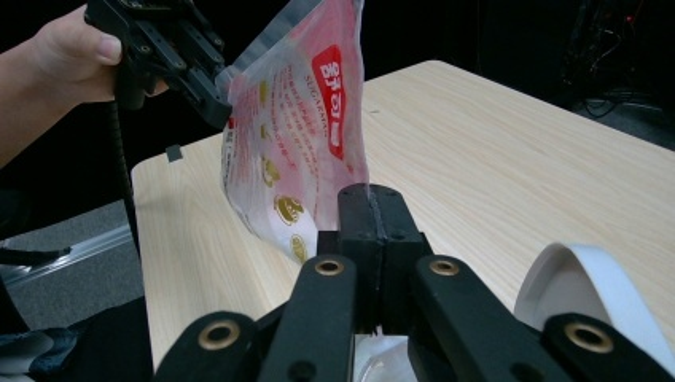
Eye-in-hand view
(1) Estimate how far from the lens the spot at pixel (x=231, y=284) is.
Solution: Close to 34.2 cm.
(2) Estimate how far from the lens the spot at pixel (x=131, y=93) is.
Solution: Close to 30.0 cm.
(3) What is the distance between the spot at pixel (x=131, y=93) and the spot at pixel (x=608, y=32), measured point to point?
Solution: Around 199.2 cm, point to point.
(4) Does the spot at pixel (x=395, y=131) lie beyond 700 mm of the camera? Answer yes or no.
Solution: No.
